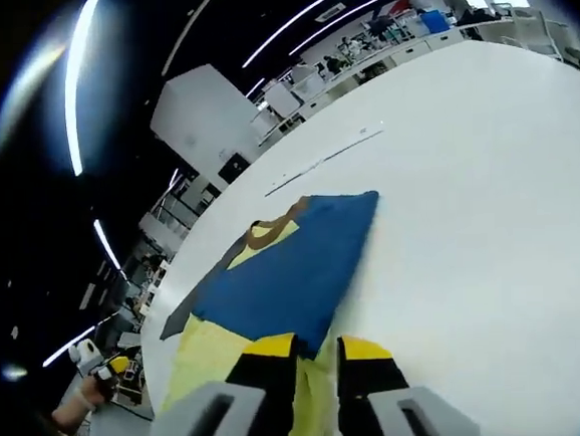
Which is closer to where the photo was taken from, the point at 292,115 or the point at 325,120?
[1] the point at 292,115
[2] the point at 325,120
2

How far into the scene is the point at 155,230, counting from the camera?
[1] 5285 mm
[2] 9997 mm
1

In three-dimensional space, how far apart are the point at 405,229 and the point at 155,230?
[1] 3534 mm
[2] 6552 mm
2

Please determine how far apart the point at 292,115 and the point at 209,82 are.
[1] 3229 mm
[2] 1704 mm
2

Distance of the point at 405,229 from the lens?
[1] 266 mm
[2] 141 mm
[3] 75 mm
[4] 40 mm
2

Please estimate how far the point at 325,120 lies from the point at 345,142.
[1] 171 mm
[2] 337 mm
2

